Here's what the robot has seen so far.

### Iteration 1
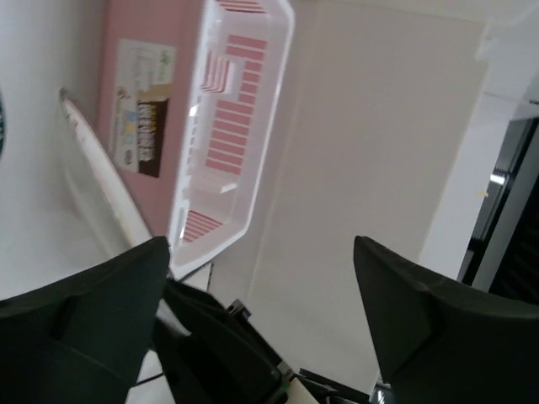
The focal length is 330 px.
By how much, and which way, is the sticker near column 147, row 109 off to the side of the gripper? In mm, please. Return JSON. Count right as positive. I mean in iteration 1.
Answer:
{"right_mm": -138}

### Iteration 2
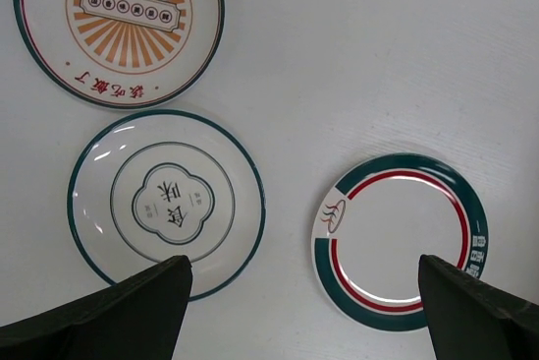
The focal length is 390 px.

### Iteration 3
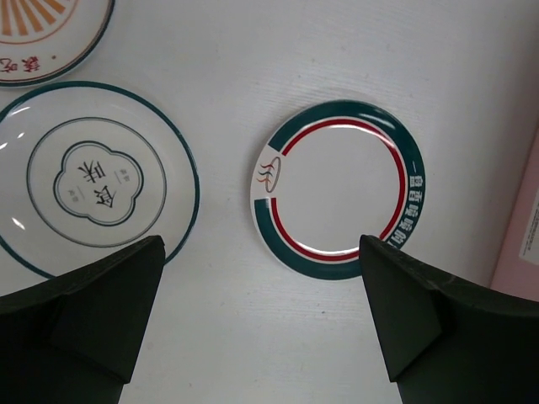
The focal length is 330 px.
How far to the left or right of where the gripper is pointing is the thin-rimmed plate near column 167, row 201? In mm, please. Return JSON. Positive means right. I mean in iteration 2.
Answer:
{"right_mm": -137}
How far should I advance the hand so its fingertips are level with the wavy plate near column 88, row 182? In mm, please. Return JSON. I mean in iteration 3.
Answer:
{"value_mm": 120}
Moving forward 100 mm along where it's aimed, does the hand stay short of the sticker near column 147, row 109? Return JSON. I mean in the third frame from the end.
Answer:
{"value": true}
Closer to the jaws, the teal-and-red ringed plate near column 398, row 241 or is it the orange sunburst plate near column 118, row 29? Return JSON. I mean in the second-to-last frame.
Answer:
{"value": "teal-and-red ringed plate"}
